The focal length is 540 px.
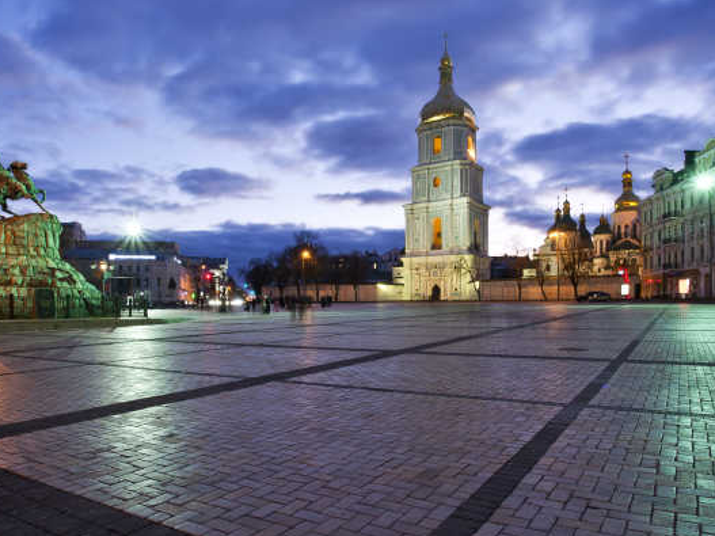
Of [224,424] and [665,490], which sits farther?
[224,424]

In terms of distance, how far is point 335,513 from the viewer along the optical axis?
3629 mm

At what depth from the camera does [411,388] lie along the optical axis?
824cm

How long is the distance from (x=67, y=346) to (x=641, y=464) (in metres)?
15.2

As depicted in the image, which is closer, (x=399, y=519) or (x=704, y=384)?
(x=399, y=519)

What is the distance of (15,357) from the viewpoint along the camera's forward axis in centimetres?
1273

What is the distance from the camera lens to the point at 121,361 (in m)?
12.0

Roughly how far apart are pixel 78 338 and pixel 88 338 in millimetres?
342

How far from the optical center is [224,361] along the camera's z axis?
1181 centimetres

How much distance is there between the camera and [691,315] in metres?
28.8

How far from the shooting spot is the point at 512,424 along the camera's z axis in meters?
5.96

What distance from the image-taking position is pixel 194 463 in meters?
4.73

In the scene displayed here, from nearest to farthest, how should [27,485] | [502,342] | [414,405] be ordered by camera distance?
[27,485] < [414,405] < [502,342]

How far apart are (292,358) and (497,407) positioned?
20.7 ft

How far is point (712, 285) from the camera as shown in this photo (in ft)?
191

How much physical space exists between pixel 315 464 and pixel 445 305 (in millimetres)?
55175

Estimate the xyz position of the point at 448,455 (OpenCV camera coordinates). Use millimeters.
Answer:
(834, 1725, 4859)

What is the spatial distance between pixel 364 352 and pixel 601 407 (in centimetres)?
731

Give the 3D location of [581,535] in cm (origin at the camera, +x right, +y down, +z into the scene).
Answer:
(138, 166, 323)

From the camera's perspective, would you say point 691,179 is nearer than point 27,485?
No

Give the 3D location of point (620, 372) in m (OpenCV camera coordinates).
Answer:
(4.69, 1.88, 9.53)

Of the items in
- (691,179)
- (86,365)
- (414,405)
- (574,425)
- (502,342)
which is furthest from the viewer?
(691,179)

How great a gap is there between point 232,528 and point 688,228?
72671 mm
